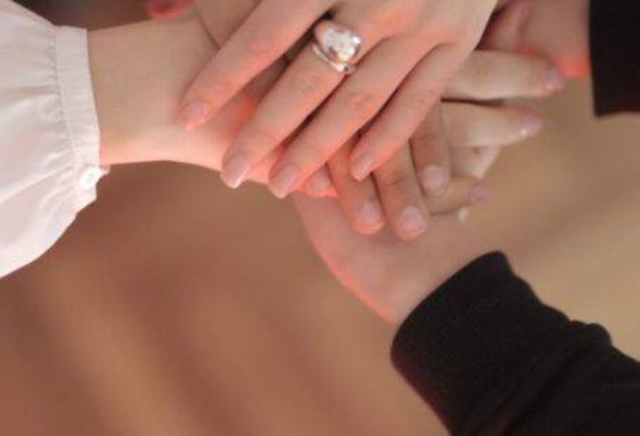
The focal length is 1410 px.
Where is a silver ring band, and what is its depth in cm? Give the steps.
Location: (334, 63)
Endpoints: (312, 48), (352, 73)
Size in the image = sqrt((352 - 312)^2 + (73 - 48)^2) = 47 px
Physical size ≈ 1.8 cm
Depth = focal length * physical size / size in the image = 1410 * 1.8 / 47 = 54.0 cm
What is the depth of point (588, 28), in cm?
62.2
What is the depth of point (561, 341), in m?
0.521
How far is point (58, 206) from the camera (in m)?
0.543
